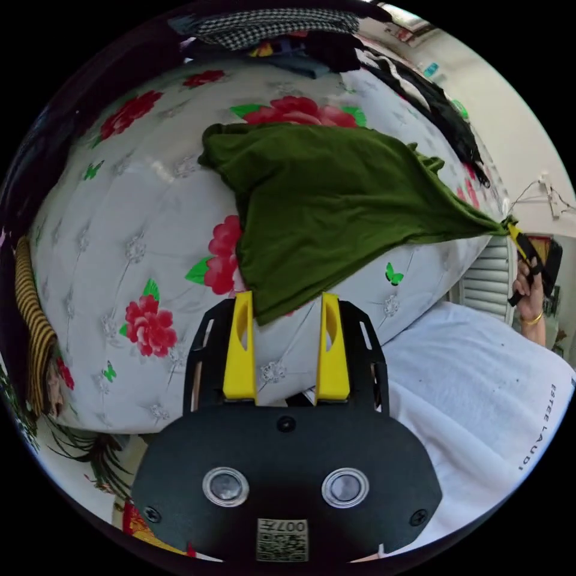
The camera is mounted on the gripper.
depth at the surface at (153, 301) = 6in
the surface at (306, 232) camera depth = 8in
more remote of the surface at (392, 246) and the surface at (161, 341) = The surface at (392, 246)
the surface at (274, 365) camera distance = 8in
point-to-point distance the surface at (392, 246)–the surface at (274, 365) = 9in
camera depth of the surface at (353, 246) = 8in
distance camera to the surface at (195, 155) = 6in
